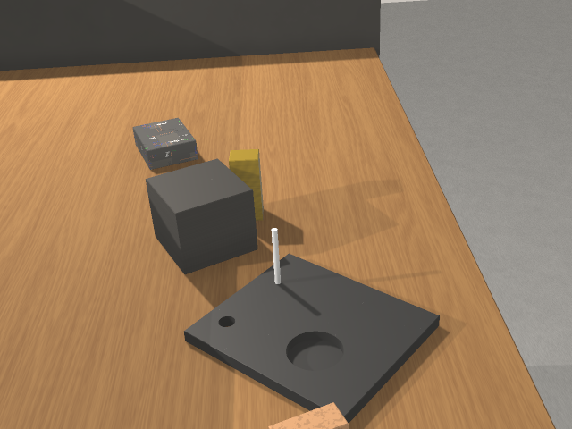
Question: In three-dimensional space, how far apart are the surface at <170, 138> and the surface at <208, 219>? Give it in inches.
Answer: Around 11.6 inches.

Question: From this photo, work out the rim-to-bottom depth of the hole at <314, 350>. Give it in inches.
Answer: Around 0.4 inches.

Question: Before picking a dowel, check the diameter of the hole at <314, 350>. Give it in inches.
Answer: Around 2.1 inches.

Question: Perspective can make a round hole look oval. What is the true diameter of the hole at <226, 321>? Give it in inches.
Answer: Around 0.7 inches.

